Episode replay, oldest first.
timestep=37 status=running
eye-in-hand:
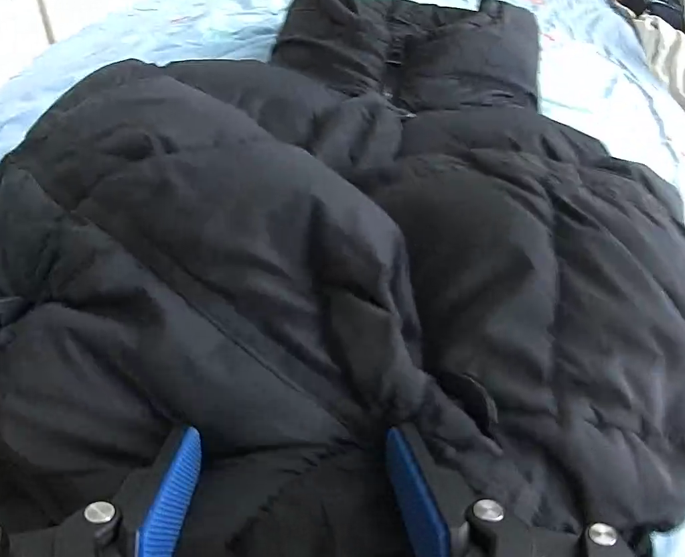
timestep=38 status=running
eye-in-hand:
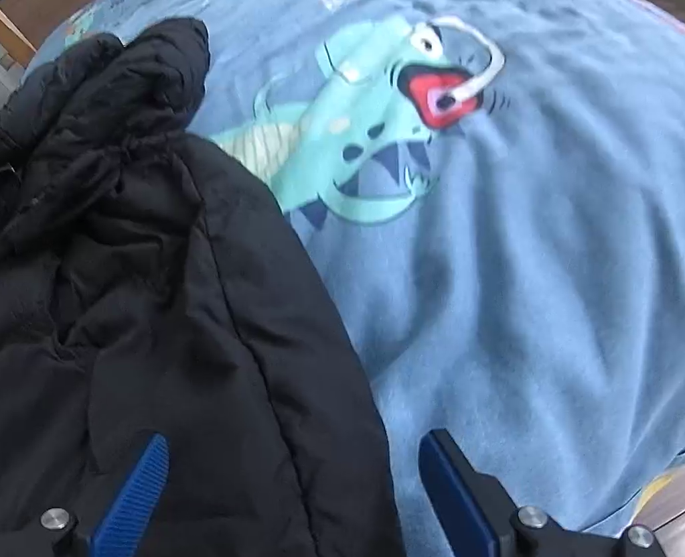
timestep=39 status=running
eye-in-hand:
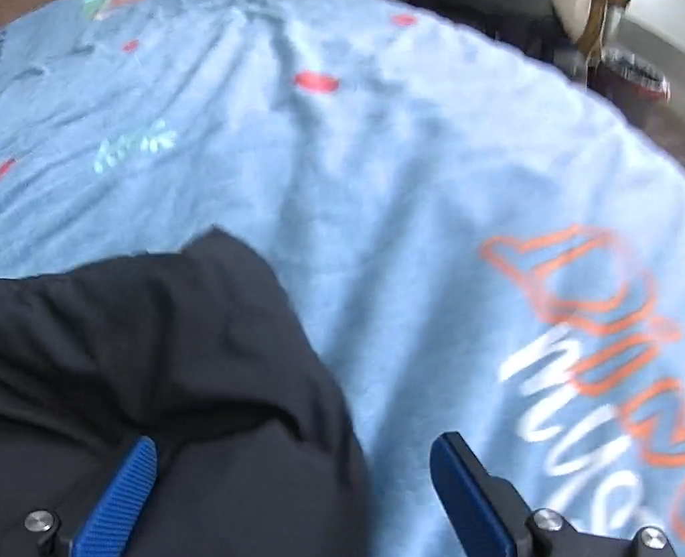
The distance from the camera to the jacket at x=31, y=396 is 110 mm.
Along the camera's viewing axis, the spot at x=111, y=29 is 637 mm out.
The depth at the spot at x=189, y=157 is 296 mm.
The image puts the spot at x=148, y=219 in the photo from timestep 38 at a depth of 223 mm.
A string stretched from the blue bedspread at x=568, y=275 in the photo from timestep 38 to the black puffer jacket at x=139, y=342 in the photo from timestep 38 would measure 212 mm.
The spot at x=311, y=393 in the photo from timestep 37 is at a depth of 116 mm.
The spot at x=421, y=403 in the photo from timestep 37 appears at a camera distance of 118 mm.
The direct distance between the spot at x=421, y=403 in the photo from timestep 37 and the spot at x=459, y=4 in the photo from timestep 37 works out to 1038 mm.
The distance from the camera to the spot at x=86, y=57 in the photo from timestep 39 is 556 mm.
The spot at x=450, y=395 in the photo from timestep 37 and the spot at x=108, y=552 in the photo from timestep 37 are 115 mm apart.
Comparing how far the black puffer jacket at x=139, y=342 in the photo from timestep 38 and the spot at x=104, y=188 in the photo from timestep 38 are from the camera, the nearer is the black puffer jacket at x=139, y=342 in the photo from timestep 38.
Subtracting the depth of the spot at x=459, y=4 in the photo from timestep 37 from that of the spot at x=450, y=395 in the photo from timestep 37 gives -685 mm.
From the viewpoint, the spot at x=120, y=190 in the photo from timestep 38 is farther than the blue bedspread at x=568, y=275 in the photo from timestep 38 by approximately 65 mm.
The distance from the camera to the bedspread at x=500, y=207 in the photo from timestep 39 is 231 mm.
